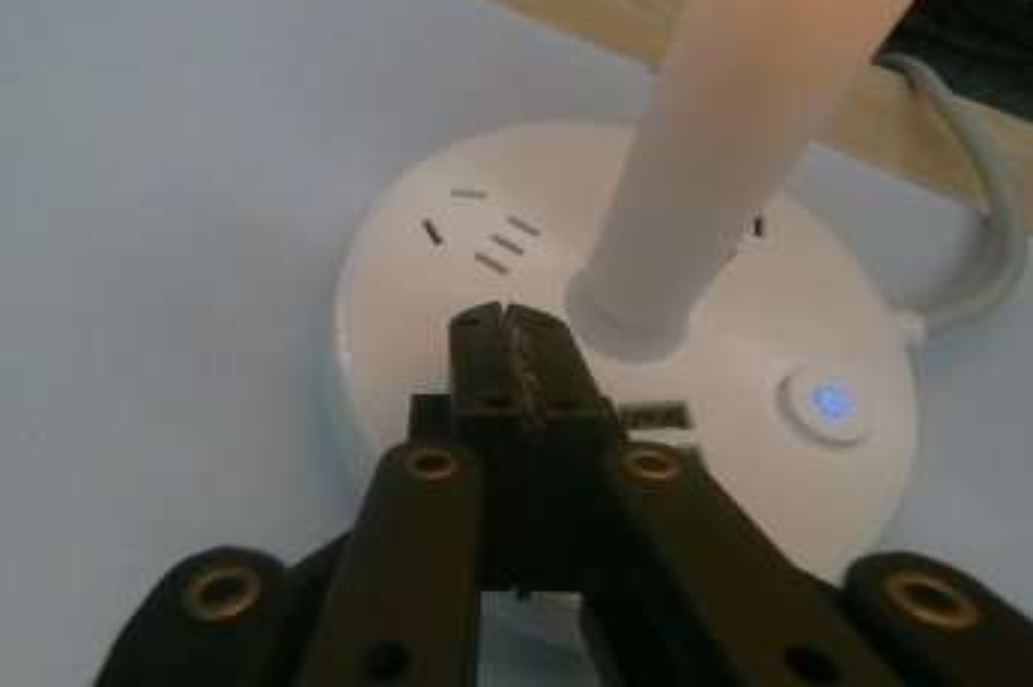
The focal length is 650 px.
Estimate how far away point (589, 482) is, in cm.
7.3
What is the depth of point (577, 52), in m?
0.227
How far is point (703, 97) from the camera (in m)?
0.080
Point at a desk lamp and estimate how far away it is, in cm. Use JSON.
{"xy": [625, 228], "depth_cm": 9.8}
